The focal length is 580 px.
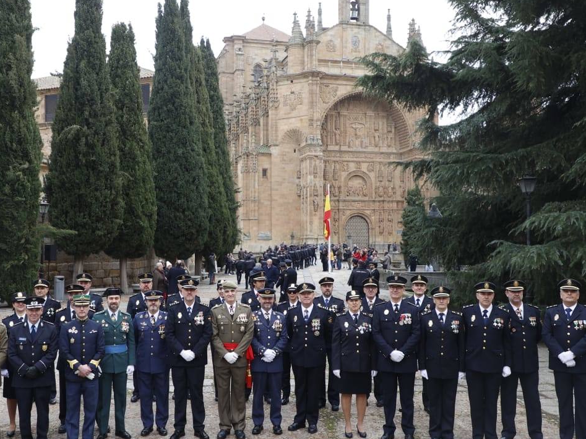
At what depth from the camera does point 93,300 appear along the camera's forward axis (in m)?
8.10

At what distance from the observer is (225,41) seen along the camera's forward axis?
62306 millimetres

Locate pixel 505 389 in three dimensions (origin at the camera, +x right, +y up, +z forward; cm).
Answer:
(220, -178, 628)

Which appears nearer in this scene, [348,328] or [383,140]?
[348,328]

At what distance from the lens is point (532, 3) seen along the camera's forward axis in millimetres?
11706

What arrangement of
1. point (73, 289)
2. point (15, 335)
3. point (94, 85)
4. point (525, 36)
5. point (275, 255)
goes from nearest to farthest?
point (15, 335), point (73, 289), point (525, 36), point (94, 85), point (275, 255)

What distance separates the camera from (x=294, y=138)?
47.6 meters

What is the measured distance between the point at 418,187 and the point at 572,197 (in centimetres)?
2649

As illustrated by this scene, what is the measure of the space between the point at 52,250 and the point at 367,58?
12030mm

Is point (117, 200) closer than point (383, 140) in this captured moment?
Yes

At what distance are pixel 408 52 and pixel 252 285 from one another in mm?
7341

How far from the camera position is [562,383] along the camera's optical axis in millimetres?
6137

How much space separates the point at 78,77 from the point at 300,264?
61.8 ft

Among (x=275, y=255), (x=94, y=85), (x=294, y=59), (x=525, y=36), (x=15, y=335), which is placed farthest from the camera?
(x=294, y=59)

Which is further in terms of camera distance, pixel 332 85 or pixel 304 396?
pixel 332 85

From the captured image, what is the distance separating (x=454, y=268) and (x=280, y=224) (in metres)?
33.2

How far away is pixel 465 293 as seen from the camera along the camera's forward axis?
1272 cm

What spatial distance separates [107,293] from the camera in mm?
6290

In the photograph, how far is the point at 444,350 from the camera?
20.4ft

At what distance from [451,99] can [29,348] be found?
1146 centimetres

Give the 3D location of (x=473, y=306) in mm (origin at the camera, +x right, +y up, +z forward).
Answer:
(1924, -934, 6419)

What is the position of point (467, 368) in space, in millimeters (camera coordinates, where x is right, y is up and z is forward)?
(1823, -1573, 6285)

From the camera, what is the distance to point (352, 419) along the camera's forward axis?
7.00 meters
